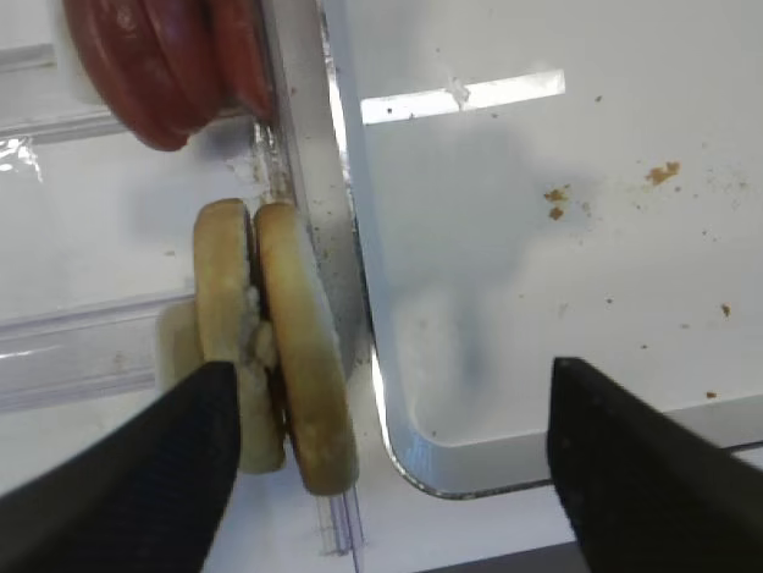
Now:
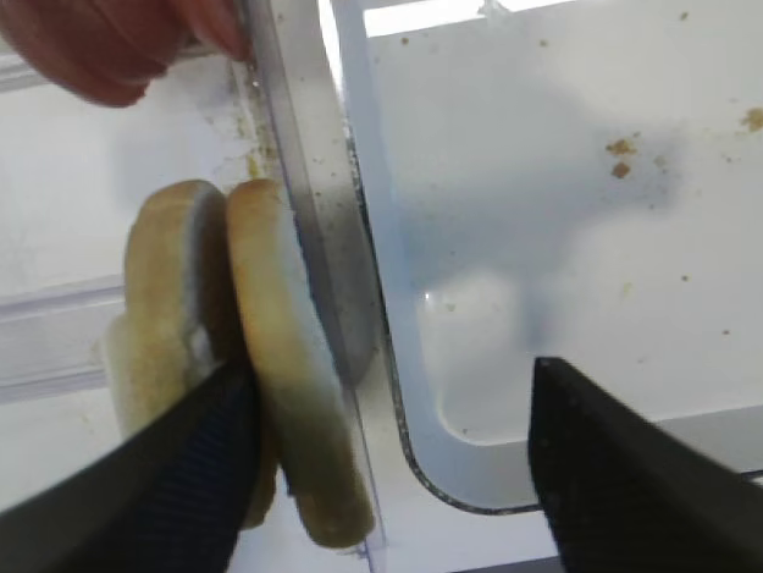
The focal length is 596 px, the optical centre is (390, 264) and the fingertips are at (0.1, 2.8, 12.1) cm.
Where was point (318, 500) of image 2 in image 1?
[317, 428]
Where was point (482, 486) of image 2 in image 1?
[449, 477]
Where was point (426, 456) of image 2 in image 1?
[402, 449]
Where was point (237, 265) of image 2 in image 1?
[266, 251]
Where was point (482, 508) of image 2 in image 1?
[449, 493]
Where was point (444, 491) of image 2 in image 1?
[418, 478]
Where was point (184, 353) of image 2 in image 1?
[243, 301]
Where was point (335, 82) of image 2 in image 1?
[337, 137]
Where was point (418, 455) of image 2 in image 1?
[396, 446]
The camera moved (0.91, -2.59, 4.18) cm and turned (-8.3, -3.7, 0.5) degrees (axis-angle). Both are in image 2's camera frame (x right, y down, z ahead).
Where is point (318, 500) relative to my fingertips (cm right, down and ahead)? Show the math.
Match in image 1: (317, 428)
Lens distortion: small
Corrected for the turn = (317, 428) rotated by (8.3, 3.7, -0.5) degrees = (358, 338)
Shift in y = 338 - 500 = -162 px
Pixels from centre = 338 - 264 = 74 px
Depth = (focal length * move down - pixels from centre * move ahead) / shift = (596 * (-2.59) - 74 * 4.18) / (-162) = (-1543.64 - 309.32) / (-162) = -1852.96 / (-162) = 11.4 cm
Right of the camera = (x - centre x) * depth / focal length = (318 - 390) * 11.4 / 596 = -1.4 cm
Down from the camera = (y - centre y) * depth / focal length = (500 - 264) * 11.4 / 596 = 4.5 cm
From the fingertips = (right, down, depth) - fingertips = (-1.4, 4.5, 11.4) - (0.1, 2.8, 12.1) = (-1.5, 1.7, -0.7) cm
Between the fingers? maybe
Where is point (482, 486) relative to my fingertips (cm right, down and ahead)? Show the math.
Match in image 1: (449, 477)
Lens distortion: small
Corrected for the turn = (449, 477) rotated by (8.3, 3.7, -0.5) degrees = (487, 384)
Shift in y = 384 - 486 = -102 px
Pixels from centre = 384 - 264 = 120 px
Depth = (focal length * move down - pixels from centre * move ahead) / shift = (596 * (-2.59) - 120 * 4.18) / (-102) = (-1543.64 - 501.6) / (-102) = -2045.24 / (-102) = 20.1 cm
Right of the camera = (x - centre x) * depth / focal length = (482 - 390) * 20.1 / 596 = 3.1 cm
Down from the camera = (y - centre y) * depth / focal length = (486 - 264) * 20.1 / 596 = 7.5 cm
From the fingertips = (right, down, depth) - fingertips = (3.1, 7.5, 20.1) - (0.1, 2.8, 12.1) = (3.0, 4.7, 8.0) cm
Between the fingers? no
